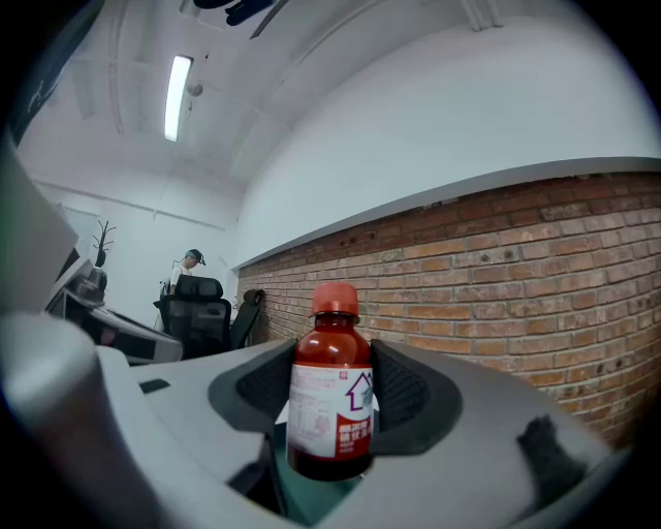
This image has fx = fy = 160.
> In three-dimensional space, how far apart are the bottle near 331,394 and the surface at 388,139? A rough figure will do. Tell me briefly.
Around 0.87m.
> How far would I have to move to get from the surface at 228,254 to the surface at 466,169 in a straight line? A rough figure will do. Tell me briefly.
Best guess: 3.19m.
> Camera distance of the bottle near 331,394? A rough figure will do. Tell me briefly.
I'd say 0.07m.
> Which object has the greater depth, the surface at 323,339 or the surface at 268,330? Tell me briefly.
The surface at 268,330 lies farther out.
> Report the depth value at the surface at 228,254. A rough figure will do. Tell me briefly.
It's 2.53m away.
> How far from the camera would you say the surface at 388,139 is? A rough figure will do. Tell me briefly.
Looks like 0.59m.
